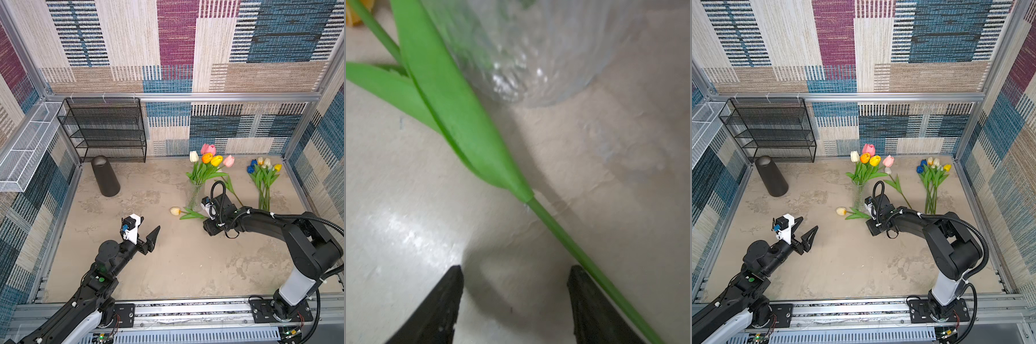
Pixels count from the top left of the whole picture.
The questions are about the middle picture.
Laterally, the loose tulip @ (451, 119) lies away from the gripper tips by 2.6 centimeters to the left.
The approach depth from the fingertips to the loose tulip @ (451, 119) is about 2.2 centimeters.
